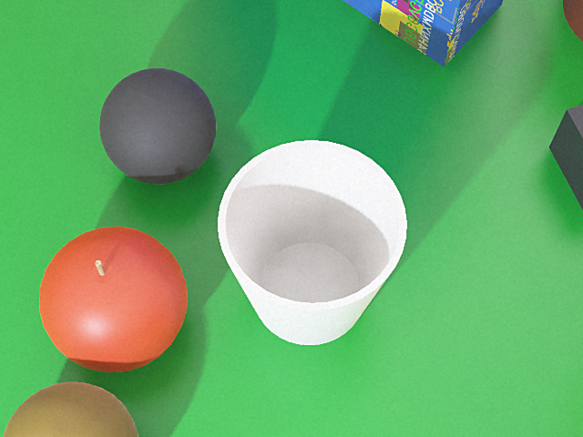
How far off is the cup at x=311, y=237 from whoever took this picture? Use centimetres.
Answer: 46.8
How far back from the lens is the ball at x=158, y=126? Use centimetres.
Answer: 44.5
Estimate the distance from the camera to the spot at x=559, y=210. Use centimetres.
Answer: 48.5
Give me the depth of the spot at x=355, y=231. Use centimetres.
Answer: 44.8
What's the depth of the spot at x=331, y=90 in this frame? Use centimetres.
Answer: 51.6
